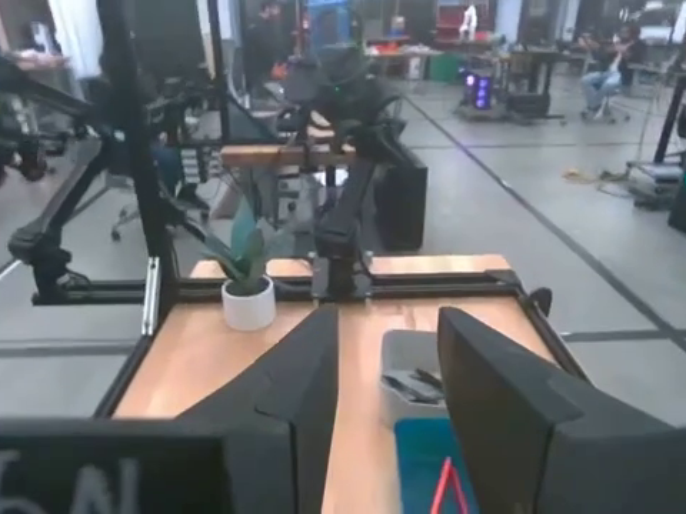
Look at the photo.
> Where along the depth axis is the point at (150, 354), counting from the camera? Round it. Say it as you would aloud.
eighty-three centimetres
> Between the point at (548, 53) and the point at (69, 59), which is at greater depth?
the point at (548, 53)
> How far does the point at (56, 276) lie from the point of view of this shot? Round it. Say it as you would aloud.
ninety-six centimetres
